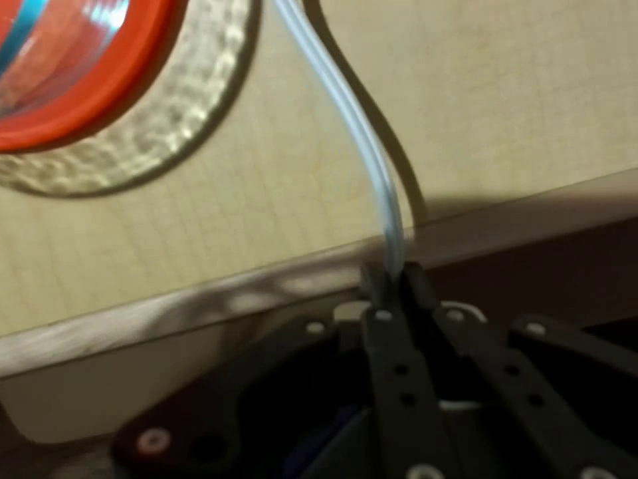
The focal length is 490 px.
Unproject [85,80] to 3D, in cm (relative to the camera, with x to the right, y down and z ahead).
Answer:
(-8.3, -5.6, 17.0)

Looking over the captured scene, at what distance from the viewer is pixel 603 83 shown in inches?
7.76

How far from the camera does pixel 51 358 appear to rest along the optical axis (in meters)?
0.21

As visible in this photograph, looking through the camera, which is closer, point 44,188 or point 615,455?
point 615,455

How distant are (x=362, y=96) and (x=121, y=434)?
0.14m

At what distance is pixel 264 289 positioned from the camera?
20.7 cm

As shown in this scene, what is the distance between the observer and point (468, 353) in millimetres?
107

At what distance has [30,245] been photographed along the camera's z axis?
197 millimetres

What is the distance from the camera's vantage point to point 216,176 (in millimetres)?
191

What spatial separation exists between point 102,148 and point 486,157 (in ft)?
0.49

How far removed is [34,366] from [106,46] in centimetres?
14.5

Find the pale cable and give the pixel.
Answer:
(360, 130)

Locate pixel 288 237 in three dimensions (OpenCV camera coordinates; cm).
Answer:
(-1.3, -0.1, 20.1)

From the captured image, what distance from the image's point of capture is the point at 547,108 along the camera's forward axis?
196 mm

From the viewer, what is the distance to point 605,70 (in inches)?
7.72

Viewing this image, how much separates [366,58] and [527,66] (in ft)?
0.21

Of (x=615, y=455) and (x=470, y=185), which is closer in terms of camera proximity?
(x=615, y=455)
